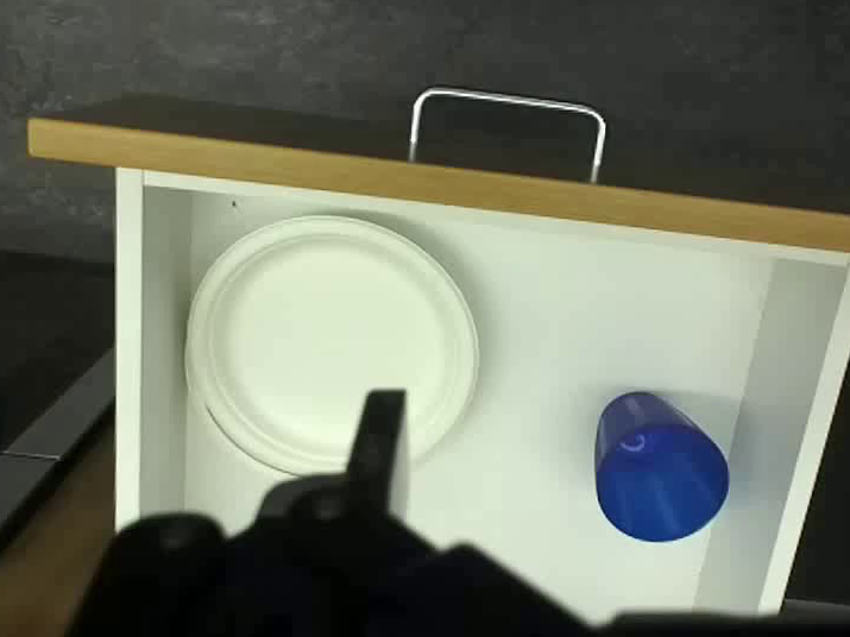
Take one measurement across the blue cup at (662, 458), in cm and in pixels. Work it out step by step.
True size: about 7.5 cm
Edges: (606, 515), (695, 426)
Apparent size = sqrt((695 - 606)^2 + (515 - 426)^2) = 126 px
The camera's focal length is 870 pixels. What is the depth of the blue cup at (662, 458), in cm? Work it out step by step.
Distance = focal length * true size / apparent size = 870 * 7.5 / 126 = 51.8 cm
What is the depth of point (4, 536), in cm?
61.2
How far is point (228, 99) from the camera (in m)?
1.24
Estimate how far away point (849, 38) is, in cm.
117.4
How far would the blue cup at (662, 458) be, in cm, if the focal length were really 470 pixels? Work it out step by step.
Distance = focal length * true size / apparent size = 470 * 7.5 / 126 = 28.0 cm
